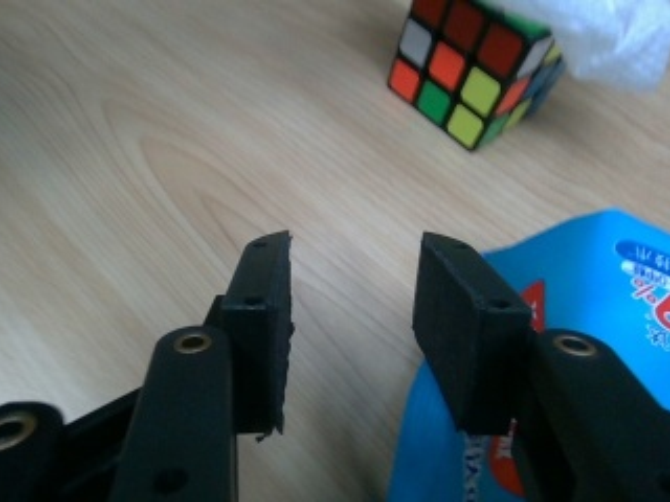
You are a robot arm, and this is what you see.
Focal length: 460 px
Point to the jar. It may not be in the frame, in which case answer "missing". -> missing
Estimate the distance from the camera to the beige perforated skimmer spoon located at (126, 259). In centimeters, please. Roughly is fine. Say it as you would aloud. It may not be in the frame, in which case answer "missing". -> missing
Does this frame include the blue wipe pack? -> Yes.
